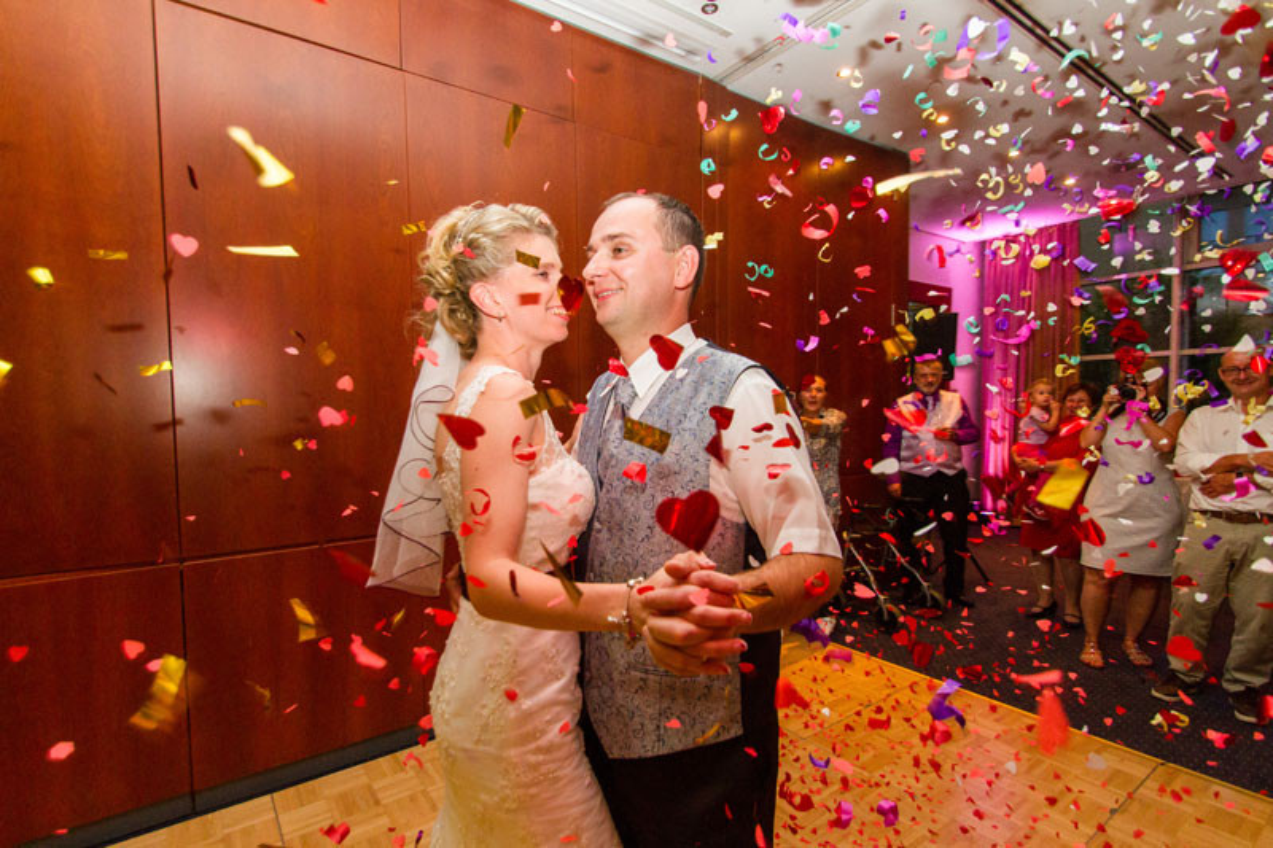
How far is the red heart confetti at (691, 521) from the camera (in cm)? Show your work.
Endpoints: (655, 518), (719, 518)
Real size ≈ 11.4 cm
Size in the image = 719 - 655 = 64 px
Focal length ≈ 610 px
Depth = focal length × real size / size in the image = 610 × 11.4 / 64 = 108.7 cm
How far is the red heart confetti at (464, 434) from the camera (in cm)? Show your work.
Endpoints: (437, 415), (478, 441)
Real size ≈ 8.8 cm
Size in the image = √((478 - 437)² + (441 - 415)²) = 49 px
Depth = focal length × real size / size in the image = 610 × 8.8 / 49 = 109.6 cm
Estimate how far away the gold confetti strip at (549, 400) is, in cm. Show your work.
Endpoints: (519, 405), (570, 399)
Real size ≈ 9.5 cm
Size in the image = √((570 - 519)² + (405 - 399)²) = 51 px
Depth = focal length × real size / size in the image = 610 × 9.5 / 51 = 113.6 cm
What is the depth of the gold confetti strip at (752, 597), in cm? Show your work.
Endpoints: (737, 603), (773, 592)
Real size ≈ 5.5 cm
Size in the image = √((773 - 737)² + (603 - 592)²) = 38 px
Depth = focal length × real size / size in the image = 610 × 5.5 / 38 = 88.3 cm
